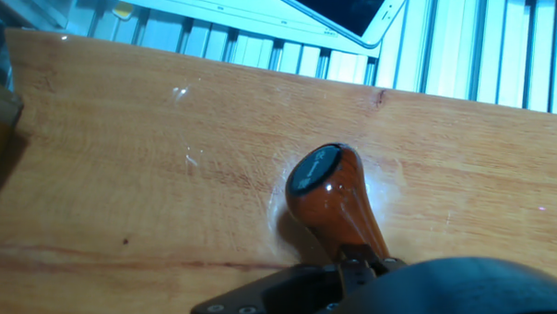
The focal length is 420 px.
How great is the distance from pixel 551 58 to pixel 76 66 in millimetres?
439

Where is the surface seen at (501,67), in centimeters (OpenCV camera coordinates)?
(20.3, -8.1, 37.9)

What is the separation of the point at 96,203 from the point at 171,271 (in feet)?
0.30

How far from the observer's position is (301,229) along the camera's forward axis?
357 mm

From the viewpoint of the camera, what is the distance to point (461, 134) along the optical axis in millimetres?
365

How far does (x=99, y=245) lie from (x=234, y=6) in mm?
251

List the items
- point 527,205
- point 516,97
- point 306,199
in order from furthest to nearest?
point 516,97, point 527,205, point 306,199

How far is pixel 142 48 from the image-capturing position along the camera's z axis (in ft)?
1.31

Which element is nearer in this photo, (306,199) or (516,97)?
(306,199)

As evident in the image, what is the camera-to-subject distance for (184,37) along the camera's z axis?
40.5 centimetres

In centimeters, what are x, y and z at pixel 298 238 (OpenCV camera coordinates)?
(1.7, 7.0, 35.6)

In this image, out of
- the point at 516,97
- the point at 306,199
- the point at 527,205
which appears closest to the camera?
the point at 306,199

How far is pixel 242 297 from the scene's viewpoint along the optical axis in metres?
0.11

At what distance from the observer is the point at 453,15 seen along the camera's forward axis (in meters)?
0.39

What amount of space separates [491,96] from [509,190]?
0.09 meters

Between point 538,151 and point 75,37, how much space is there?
432 mm

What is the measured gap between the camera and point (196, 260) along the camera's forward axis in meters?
0.36

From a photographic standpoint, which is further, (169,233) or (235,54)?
(235,54)

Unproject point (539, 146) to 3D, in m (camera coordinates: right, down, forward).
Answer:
(0.226, -0.009, 0.359)

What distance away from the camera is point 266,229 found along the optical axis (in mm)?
359

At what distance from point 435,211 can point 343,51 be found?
16.7cm

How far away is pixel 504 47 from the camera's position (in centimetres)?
38.2
